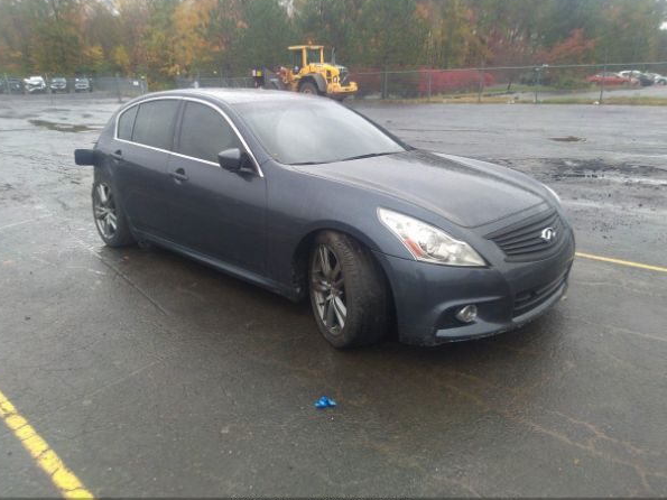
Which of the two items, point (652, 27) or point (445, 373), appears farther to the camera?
point (652, 27)

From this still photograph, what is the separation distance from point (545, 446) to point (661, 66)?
102ft

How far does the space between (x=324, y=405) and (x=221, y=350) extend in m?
0.93

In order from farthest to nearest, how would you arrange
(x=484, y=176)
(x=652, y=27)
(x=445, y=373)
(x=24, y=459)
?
(x=652, y=27) → (x=484, y=176) → (x=445, y=373) → (x=24, y=459)

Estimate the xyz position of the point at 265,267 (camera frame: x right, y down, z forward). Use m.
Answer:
(-0.49, 0.12, 3.73)

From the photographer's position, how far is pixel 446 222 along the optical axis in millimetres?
3008

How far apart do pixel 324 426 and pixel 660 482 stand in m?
1.51

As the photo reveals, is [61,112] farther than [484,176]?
Yes

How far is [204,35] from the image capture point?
149 ft

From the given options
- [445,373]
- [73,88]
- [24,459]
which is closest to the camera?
[24,459]

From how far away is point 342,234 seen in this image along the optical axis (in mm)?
3223

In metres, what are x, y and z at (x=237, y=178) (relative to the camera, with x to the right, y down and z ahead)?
(-0.71, -0.52, 3.80)

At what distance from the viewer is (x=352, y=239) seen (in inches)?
125

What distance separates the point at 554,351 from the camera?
10.8 ft

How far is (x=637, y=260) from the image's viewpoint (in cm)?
477

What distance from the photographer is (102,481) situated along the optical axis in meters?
2.36

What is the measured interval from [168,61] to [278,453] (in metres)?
61.7

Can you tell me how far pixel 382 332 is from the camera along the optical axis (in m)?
3.23

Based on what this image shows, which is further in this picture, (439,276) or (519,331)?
(519,331)

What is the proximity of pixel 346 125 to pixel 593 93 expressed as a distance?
34964mm

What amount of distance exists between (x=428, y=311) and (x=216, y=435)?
4.27 ft

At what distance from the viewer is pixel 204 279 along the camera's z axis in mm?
4605

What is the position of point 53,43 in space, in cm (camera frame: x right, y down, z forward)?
(-2904, -2143, 5339)
